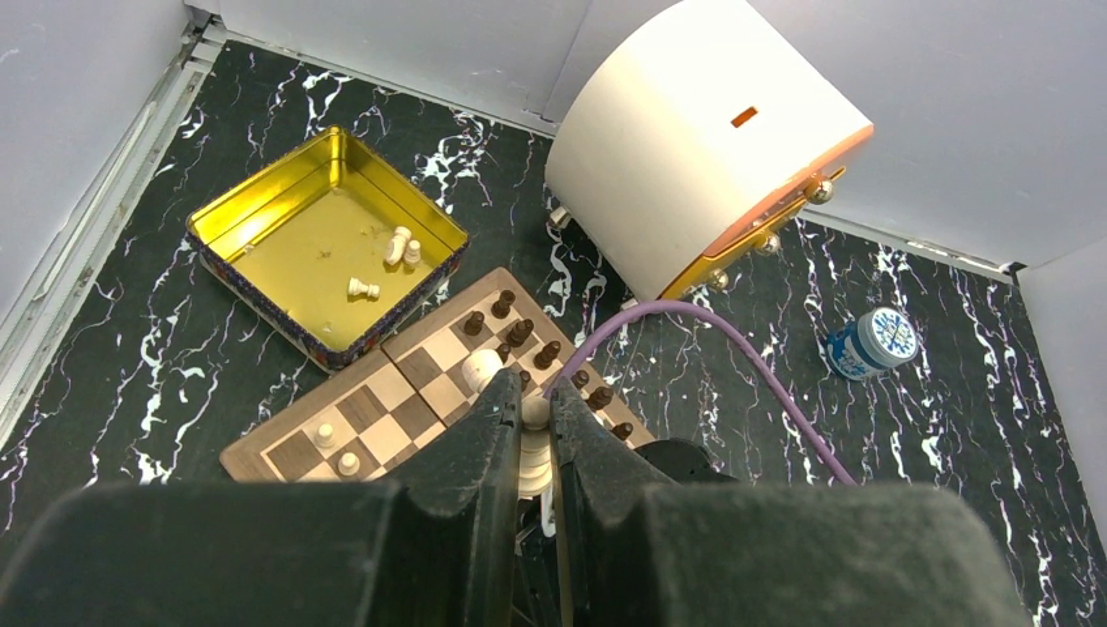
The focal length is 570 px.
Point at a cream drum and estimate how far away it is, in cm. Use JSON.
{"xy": [692, 131], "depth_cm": 41.6}
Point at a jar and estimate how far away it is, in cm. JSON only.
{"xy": [872, 342], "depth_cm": 60.4}
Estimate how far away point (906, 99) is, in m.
0.61
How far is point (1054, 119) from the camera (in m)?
0.62
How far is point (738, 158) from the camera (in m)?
0.41
